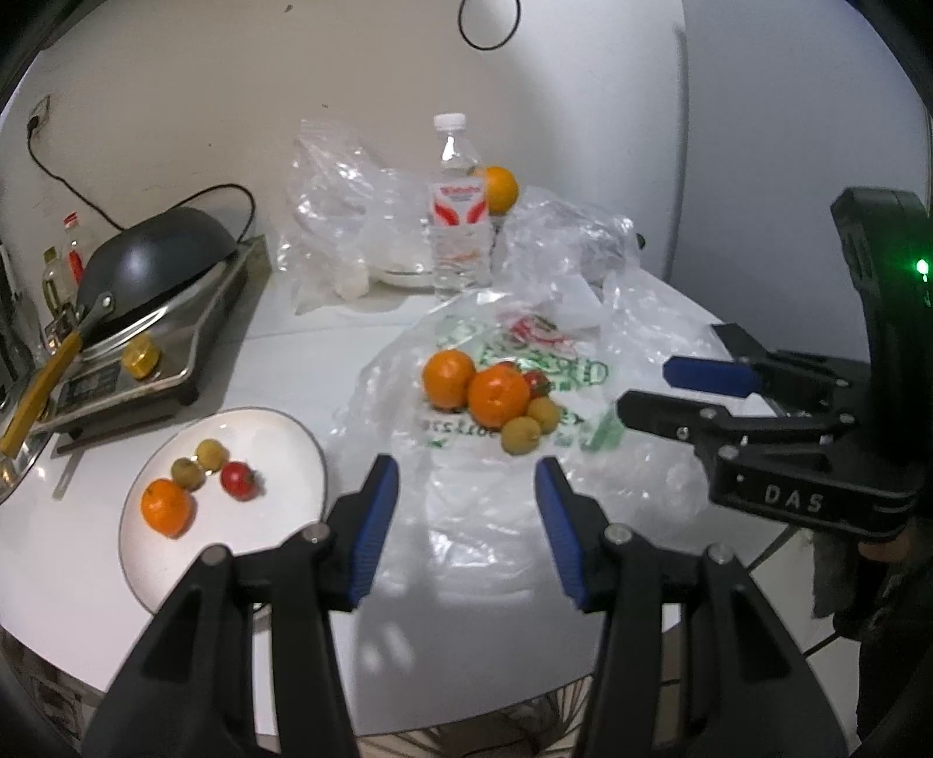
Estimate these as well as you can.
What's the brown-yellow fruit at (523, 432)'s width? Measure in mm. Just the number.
28

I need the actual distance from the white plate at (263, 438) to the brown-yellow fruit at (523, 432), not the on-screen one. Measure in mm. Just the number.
194

